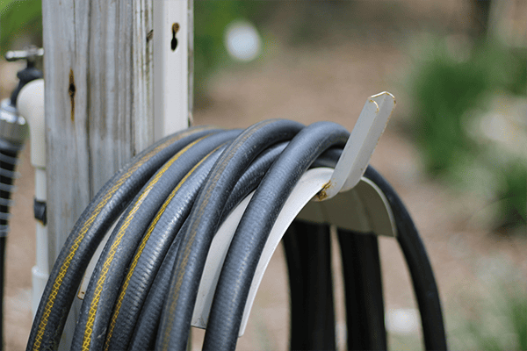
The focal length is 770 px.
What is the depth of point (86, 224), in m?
0.522
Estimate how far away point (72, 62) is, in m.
0.588
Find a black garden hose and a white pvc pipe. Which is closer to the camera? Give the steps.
Black garden hose: pixel (262, 229), depth ≈ 49.0 cm
White pvc pipe: pixel (38, 161), depth ≈ 63.9 cm
Depths: 49.0 < 63.9
Closer to the camera: black garden hose
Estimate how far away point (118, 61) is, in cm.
57.6
